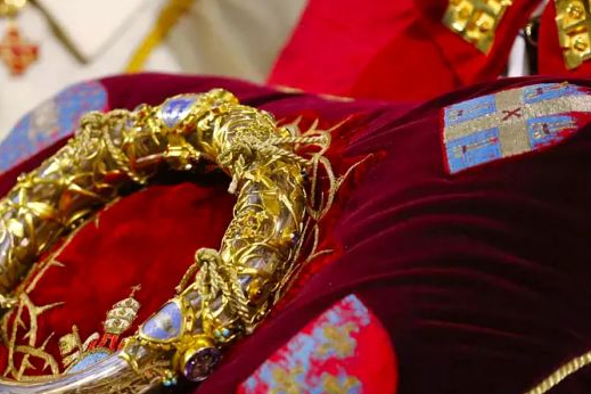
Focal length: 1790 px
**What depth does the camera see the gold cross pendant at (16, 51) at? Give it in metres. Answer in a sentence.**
It's 1.52 metres away.

